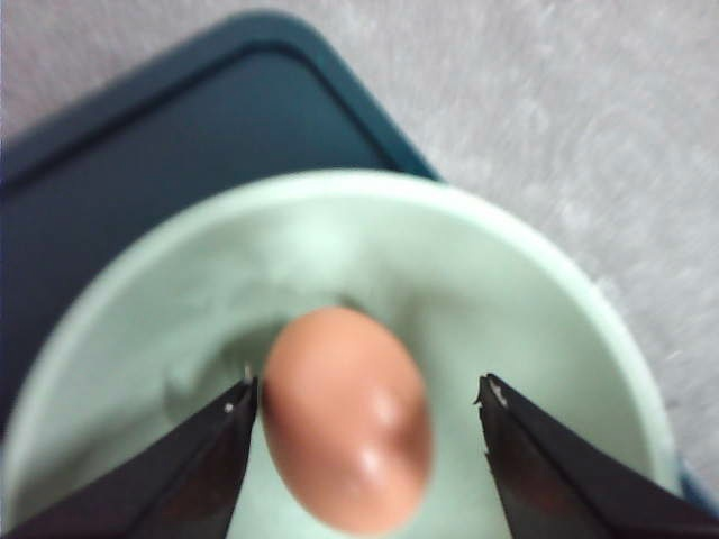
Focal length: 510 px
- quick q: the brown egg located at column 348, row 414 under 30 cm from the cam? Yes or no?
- yes
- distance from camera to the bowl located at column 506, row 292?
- The estimated depth of the bowl located at column 506, row 292 from the camera is 13.1 cm.
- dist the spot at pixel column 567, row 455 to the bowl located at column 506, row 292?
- The distance from the spot at pixel column 567, row 455 to the bowl located at column 506, row 292 is 5.0 cm.
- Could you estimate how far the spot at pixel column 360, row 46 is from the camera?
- Seen from the camera, the spot at pixel column 360, row 46 lies at a depth of 20.1 cm.
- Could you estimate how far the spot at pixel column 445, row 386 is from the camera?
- From where the picture was taken, the spot at pixel column 445, row 386 is about 15.4 cm away.
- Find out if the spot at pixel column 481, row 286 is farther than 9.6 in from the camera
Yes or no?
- no
